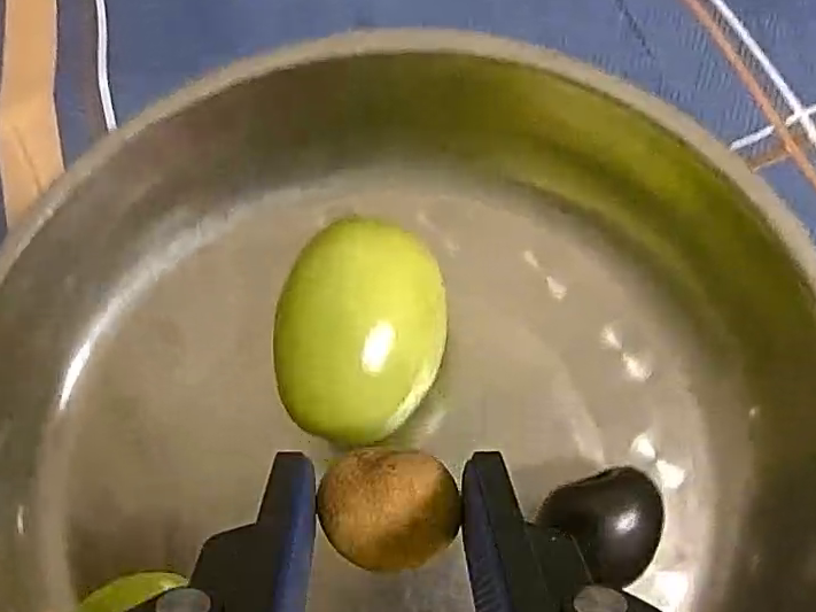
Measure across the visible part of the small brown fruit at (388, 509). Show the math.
Real size ≈ 2.2 cm
Opposite edges: (388, 448), (388, 572)
Apparent size = 572 - 448 = 124 px
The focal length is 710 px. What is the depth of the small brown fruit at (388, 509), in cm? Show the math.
Distance from the camera = focal length · real size / apparent size = 710 · 2.2 / 124 = 12.6 cm
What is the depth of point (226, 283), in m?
0.195
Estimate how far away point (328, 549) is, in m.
0.166
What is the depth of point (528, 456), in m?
0.166
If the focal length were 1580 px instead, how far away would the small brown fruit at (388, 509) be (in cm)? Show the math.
Distance from the camera = focal length · real size / apparent size = 1580 · 2.2 / 124 = 28.0 cm
